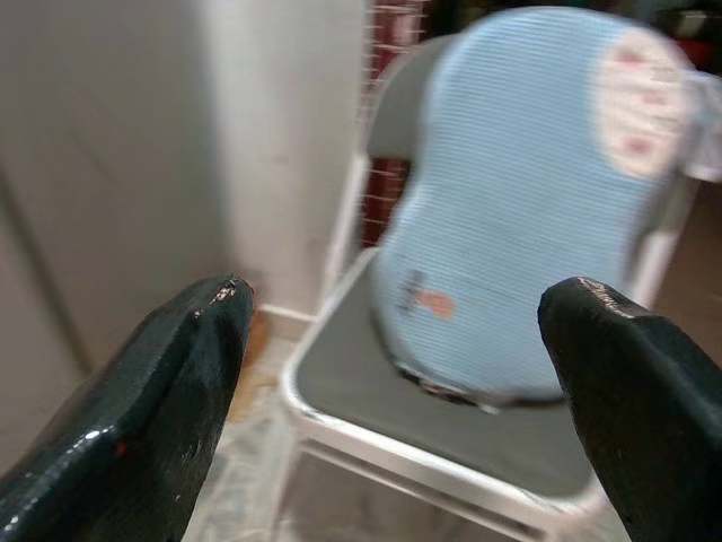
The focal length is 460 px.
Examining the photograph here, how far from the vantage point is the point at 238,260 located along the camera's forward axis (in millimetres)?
1038

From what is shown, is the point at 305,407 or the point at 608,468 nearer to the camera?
the point at 608,468

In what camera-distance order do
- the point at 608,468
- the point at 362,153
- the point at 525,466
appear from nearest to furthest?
the point at 608,468
the point at 525,466
the point at 362,153

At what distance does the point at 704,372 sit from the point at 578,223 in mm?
523

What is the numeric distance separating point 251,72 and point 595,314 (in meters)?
0.850

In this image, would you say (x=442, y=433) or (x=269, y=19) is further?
(x=269, y=19)

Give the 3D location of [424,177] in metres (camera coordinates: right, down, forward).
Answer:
(0.086, -0.112, 0.587)

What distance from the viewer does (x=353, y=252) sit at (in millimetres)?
760

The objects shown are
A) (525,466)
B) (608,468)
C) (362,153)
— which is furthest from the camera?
(362,153)

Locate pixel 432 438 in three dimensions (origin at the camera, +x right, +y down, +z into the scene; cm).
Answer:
(8.5, 19.9, 52.0)

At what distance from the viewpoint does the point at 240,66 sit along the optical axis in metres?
0.816

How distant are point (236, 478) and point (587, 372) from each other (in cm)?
92.9

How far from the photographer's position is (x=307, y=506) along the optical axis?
2.780 ft

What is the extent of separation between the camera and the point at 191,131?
834 millimetres

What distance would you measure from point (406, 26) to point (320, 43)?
0.169 m

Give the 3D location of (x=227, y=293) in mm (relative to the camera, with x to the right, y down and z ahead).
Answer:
(-25, 5, 89)

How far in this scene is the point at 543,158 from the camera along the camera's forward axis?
1.763 feet

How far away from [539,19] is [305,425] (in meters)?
0.552

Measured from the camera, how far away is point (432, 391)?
56.0 centimetres

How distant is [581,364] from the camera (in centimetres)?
8.5

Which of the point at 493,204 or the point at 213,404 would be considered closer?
the point at 213,404

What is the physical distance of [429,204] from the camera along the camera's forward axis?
57.5 cm

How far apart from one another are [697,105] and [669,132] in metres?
0.042
